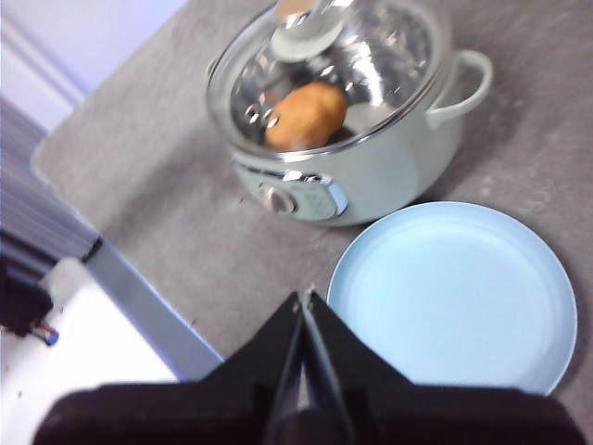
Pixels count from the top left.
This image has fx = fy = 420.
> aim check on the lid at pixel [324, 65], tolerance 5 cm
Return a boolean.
false
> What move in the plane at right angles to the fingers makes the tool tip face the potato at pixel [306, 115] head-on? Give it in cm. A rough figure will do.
0 cm right; 2 cm up
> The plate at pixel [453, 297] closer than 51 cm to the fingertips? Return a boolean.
true
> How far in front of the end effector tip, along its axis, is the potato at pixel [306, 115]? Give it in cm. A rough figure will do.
31 cm
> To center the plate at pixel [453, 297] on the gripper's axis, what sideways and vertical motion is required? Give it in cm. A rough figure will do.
14 cm right; 13 cm down
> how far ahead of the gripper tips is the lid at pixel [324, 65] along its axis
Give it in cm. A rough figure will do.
40 cm
